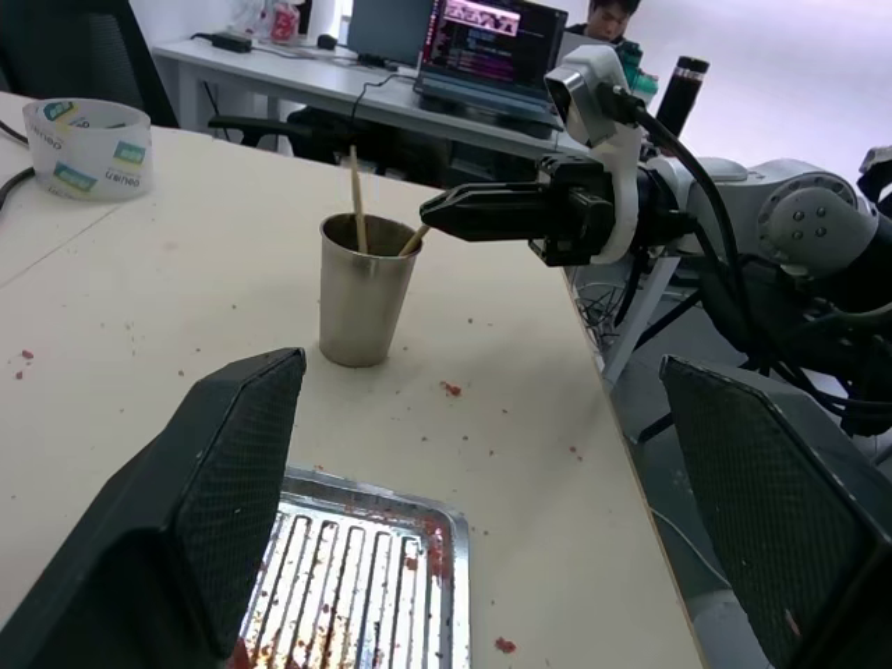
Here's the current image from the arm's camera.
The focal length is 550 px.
Camera-to-tape roll range? (in cm) Number only. 47.9
Tell me how far into the scene the cup sits, measured from the camera. (in cm) Number only. 33.4
Before the grasp: does the cup fit within a 10 centimeters grip aperture? Return a boolean. True
How far apart, point to point, are the tape roll at (91, 145) and the wooden skewer at (413, 243)? (in cm) Number only. 34.3
Quick question, how long is the cup? (in cm) Number only. 9.8
